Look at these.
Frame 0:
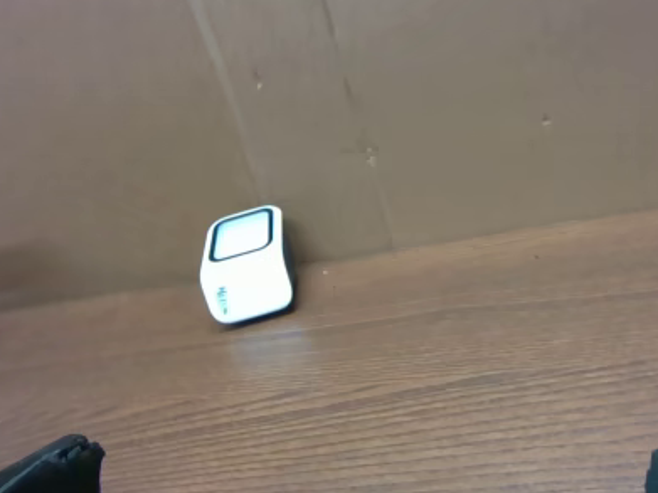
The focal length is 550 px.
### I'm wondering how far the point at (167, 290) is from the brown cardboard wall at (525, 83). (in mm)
522 mm

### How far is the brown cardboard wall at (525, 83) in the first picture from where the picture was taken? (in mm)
535 mm

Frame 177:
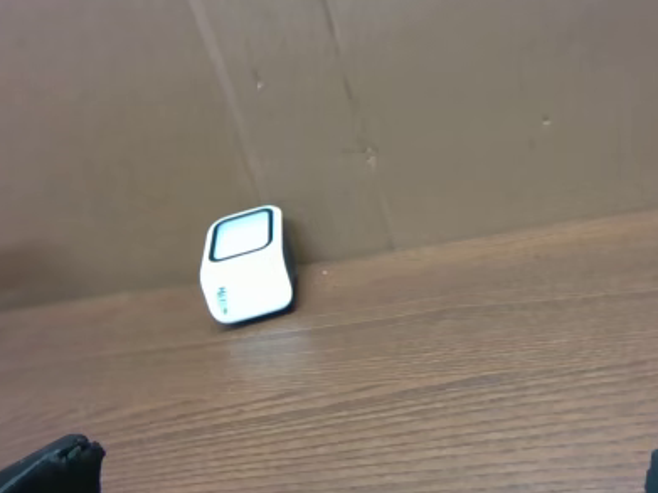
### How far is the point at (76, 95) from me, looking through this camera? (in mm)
701 mm

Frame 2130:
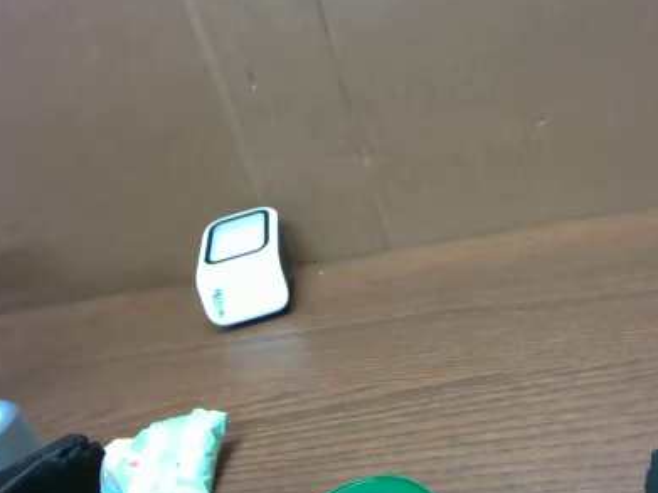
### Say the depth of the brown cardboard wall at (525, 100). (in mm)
542 mm

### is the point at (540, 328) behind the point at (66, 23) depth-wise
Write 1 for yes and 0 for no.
0

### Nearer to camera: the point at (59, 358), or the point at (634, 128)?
The point at (634, 128)

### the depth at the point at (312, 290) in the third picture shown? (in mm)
623 mm

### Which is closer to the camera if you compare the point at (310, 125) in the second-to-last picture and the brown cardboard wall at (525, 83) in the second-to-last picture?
The brown cardboard wall at (525, 83) in the second-to-last picture

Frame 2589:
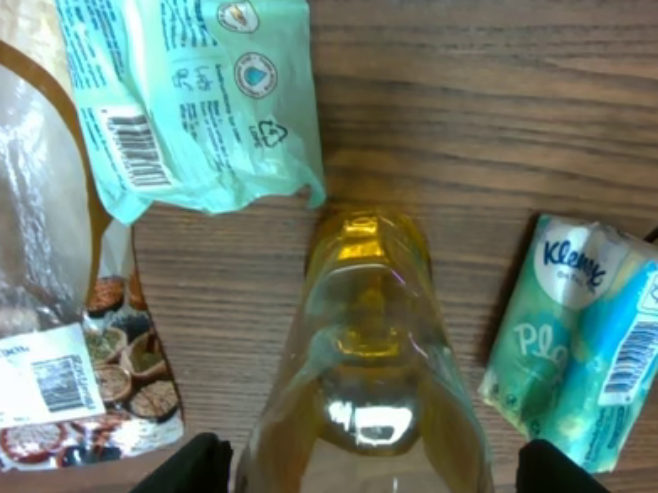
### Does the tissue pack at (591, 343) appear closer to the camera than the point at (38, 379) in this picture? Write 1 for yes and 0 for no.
1

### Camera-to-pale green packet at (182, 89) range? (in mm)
167 mm

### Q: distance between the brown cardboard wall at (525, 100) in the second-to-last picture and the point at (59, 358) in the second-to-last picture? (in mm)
595 mm

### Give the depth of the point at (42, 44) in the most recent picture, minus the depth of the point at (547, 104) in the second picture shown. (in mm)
-360 mm

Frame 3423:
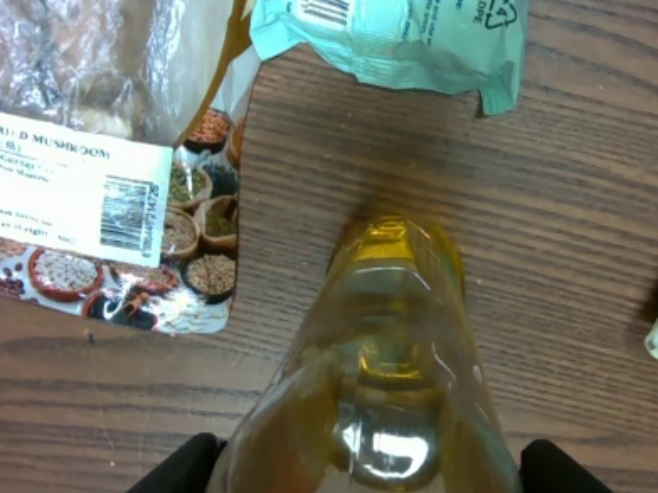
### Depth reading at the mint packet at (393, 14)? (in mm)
149 mm

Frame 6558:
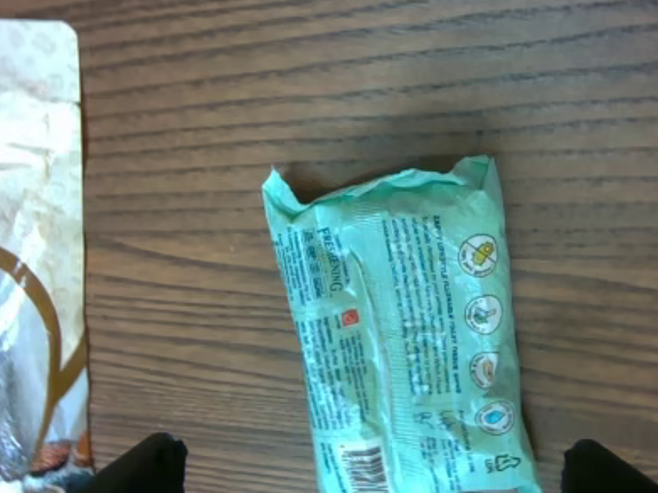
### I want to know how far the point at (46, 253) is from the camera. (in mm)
209 mm

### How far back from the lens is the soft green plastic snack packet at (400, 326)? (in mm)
165 mm

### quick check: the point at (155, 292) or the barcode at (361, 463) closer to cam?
The barcode at (361, 463)

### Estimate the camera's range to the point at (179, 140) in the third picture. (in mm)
681 mm

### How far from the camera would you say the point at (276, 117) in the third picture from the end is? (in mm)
166 mm

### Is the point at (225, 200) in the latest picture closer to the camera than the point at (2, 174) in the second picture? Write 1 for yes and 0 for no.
1

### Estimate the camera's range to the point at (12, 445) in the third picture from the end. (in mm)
213 mm

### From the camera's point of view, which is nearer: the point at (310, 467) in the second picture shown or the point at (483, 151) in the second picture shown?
The point at (310, 467) in the second picture shown

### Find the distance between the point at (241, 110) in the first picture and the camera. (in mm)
638 mm

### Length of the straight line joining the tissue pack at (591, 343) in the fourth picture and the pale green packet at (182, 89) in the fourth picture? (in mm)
144 mm

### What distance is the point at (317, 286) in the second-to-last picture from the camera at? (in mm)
191 mm

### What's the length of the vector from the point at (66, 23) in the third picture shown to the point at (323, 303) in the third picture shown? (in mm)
434 mm

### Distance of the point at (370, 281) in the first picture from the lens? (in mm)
593 mm

